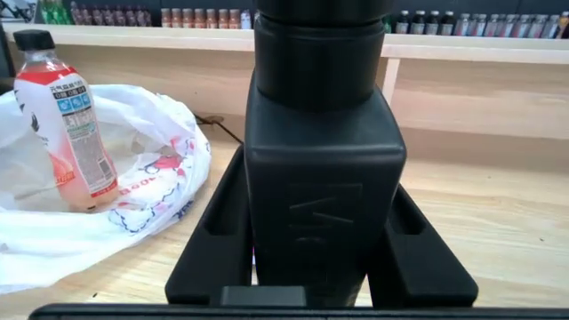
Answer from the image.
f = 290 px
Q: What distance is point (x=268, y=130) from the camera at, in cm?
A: Maybe 6.5 cm.
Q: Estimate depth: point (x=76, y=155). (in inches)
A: It's roughly 12.7 in from the lens.
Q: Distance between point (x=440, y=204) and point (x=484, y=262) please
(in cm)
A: 9.3 cm or so.
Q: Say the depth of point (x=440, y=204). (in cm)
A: The depth is 38.0 cm.
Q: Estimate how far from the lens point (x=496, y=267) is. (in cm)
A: Estimated at 29.6 cm.
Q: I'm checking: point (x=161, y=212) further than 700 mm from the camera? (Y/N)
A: N
